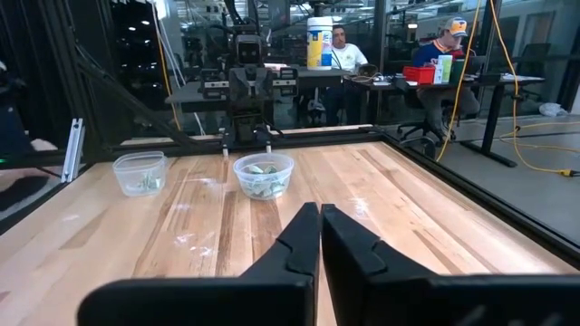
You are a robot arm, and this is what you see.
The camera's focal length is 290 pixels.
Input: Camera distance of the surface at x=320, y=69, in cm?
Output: It's 126.9 cm away.
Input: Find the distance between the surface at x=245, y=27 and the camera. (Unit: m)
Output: Roughly 0.542 m.
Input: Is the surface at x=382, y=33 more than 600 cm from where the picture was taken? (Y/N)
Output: N
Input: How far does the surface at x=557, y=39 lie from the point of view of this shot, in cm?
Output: 345.9 cm or so.
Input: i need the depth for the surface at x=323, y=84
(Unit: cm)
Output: Approximately 117.8 cm.
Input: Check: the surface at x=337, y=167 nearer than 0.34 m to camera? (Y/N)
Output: N
